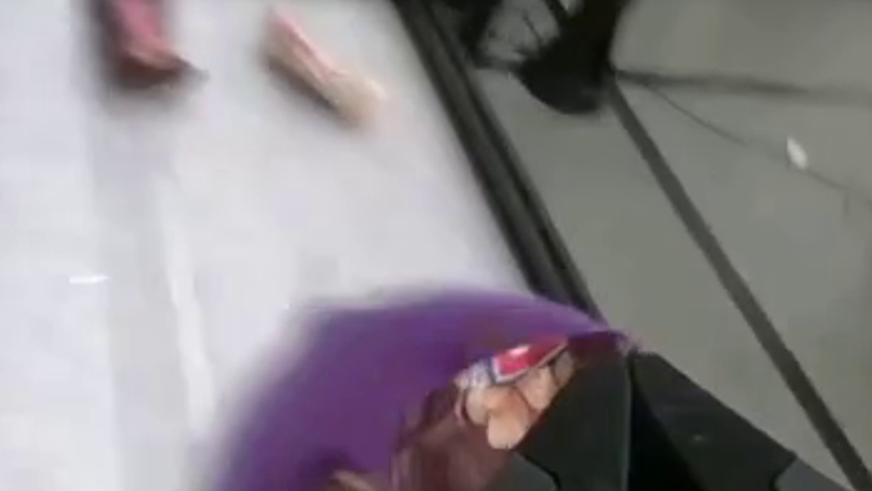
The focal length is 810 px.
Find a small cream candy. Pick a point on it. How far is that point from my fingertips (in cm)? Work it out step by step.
Where the fingertips would meet: pixel (631, 381), depth ≈ 10.9 cm
Small cream candy: pixel (345, 90), depth ≈ 43.2 cm
Ahead = object depth - fingertip depth = 43.2 - 10.9 = 32.3 cm
Right of the fingertips ≈ -12.1 cm
Down from the fingertips ≈ -10.0 cm
Distance = √(ahead² + right² + down²) = √(32.3² + (-12.1)² + (-10.0)²) = 35.9 cm
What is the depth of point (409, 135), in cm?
44.9
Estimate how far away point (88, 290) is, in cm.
31.0
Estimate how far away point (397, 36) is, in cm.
50.8
